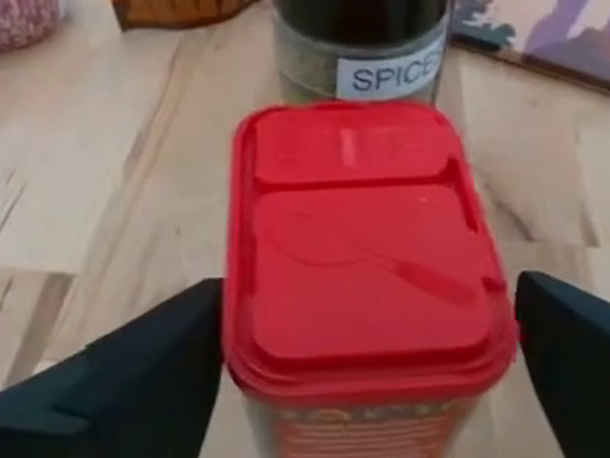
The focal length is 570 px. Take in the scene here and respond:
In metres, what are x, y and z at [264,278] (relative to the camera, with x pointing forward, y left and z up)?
(0.094, 0.007, -0.008)

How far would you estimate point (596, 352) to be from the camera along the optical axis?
80mm

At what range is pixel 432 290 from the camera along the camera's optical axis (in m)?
0.09

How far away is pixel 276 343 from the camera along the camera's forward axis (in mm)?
86

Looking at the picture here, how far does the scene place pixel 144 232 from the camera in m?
0.20

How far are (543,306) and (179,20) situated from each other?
9.34 inches

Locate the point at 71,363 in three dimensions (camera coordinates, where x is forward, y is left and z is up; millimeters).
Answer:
(72, 29, -17)

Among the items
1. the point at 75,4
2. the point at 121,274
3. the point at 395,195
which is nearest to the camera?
the point at 395,195

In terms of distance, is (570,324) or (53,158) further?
(53,158)

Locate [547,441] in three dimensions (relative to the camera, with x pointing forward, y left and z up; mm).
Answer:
(158, -67, -59)

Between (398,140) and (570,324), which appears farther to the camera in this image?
(398,140)

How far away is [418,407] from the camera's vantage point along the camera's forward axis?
9.1 cm

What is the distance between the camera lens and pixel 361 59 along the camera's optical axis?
0.13 metres

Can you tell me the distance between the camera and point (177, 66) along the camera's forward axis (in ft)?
0.86

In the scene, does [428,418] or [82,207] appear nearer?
[428,418]

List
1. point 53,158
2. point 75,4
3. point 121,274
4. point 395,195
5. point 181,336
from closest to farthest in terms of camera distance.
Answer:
point 181,336 → point 395,195 → point 121,274 → point 53,158 → point 75,4

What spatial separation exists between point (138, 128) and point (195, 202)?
5.0 centimetres

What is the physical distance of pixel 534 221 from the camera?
0.20m

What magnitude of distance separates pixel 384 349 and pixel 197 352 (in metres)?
0.03

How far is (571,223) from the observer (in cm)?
20.4

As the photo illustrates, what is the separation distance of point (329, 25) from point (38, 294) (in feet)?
0.43

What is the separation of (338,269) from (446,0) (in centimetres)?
7.5

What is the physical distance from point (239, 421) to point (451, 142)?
0.10m
